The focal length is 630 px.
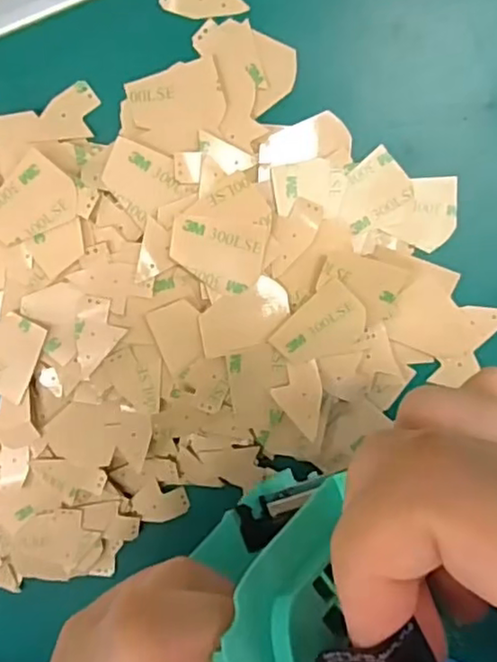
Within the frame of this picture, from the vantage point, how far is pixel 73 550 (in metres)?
0.232

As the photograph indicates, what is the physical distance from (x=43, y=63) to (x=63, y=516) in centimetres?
15.5

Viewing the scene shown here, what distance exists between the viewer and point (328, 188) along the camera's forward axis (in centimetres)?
20.3

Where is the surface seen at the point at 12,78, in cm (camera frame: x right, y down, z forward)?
(-7.7, -8.2, 19.9)

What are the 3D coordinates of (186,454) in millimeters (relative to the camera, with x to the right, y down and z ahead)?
(-22, 43, 226)

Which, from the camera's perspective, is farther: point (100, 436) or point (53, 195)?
point (100, 436)

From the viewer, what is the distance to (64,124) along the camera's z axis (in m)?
0.198

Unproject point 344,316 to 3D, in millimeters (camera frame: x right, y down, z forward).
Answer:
(31, -5, 206)

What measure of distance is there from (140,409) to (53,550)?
6.7cm

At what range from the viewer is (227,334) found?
204mm

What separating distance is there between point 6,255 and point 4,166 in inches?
1.13

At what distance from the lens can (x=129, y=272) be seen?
20.1 centimetres

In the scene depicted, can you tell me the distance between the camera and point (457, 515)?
0.097 meters

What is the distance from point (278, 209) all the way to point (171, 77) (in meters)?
0.054

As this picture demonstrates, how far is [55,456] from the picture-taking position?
220 mm

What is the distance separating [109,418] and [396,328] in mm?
101

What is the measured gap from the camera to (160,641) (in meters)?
0.130

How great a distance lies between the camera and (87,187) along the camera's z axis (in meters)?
0.193

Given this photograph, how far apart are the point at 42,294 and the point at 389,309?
4.48 inches
